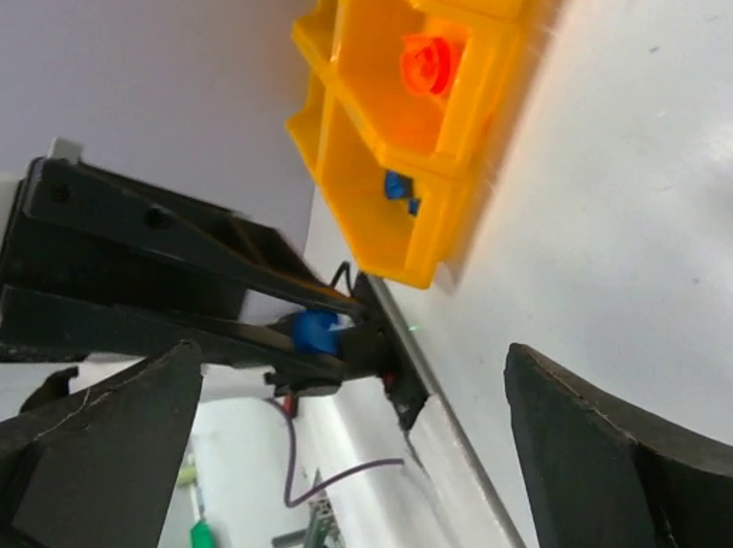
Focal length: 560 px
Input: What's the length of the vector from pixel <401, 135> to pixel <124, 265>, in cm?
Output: Looks like 29.3cm.
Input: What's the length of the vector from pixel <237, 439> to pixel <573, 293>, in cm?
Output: Looks like 226.3cm.
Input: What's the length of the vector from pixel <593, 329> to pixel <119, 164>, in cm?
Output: Looks like 61.1cm.
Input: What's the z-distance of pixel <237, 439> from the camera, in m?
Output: 2.406m.
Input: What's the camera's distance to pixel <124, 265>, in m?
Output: About 0.209m.
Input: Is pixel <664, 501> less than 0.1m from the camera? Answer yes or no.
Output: Yes.
